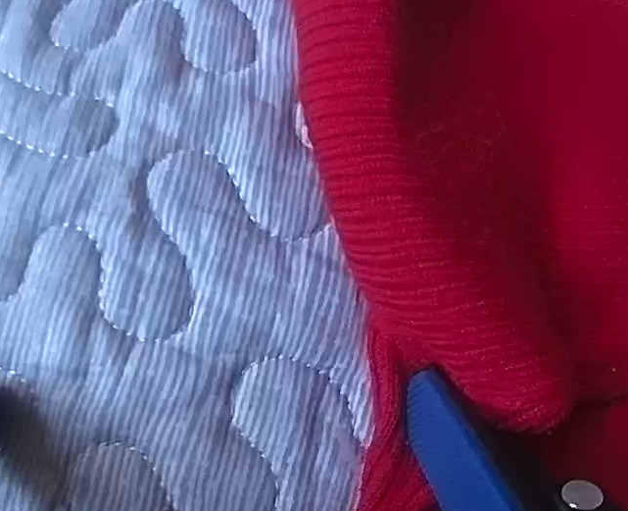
I'd like to know which is nearer the camera: point (501, 3) or point (502, 144). Return JSON.
=> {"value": "point (502, 144)"}
What's the as-the-crow-flies distance from point (62, 244) to point (501, 3) in cm? Return JSON.
=> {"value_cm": 13.2}
Report the depth value at point (362, 80). Give it in cm. Return JSON.
=> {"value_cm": 11.8}
Let me check the distance from point (610, 307) to point (213, 446). Give it in cm. Return JSON.
=> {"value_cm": 9.2}
i need the depth for point (361, 195)
Give it in cm. Return JSON.
=> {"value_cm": 11.6}
Let me know the depth of point (610, 307). Give it in cm. Return JSON.
=> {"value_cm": 12.7}
Between point (502, 144) and point (361, 195), how far is it in cm? Return JSON.
=> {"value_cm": 4.0}
